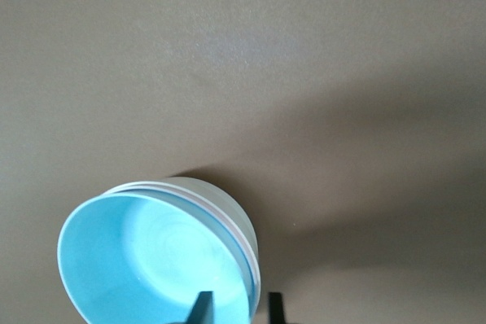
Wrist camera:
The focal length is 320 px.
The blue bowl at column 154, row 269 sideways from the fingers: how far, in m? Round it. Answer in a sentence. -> The horizontal offset in the image from the tool tip to the blue bowl at column 154, row 269 is 0.07 meters to the left.
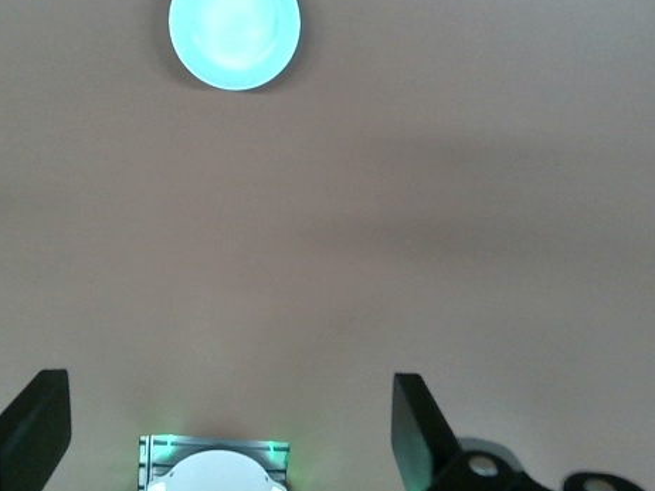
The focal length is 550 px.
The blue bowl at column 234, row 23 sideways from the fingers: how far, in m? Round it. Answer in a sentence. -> The horizontal offset in the image from the tool tip to the blue bowl at column 234, row 23 is 0.02 meters to the left.
